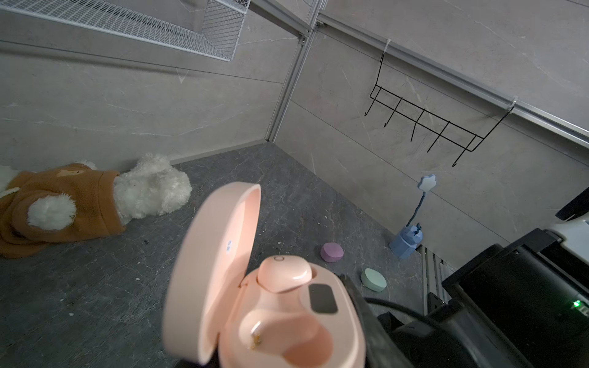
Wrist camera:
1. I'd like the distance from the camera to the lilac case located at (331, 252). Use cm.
~50.5 centimetres
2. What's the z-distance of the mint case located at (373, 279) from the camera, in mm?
~496 millimetres
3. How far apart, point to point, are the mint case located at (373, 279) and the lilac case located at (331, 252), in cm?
~11.5 centimetres
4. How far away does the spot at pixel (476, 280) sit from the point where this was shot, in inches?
~6.3 inches
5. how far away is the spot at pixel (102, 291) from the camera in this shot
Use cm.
~29.5 centimetres
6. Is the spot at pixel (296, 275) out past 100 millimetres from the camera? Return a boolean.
false
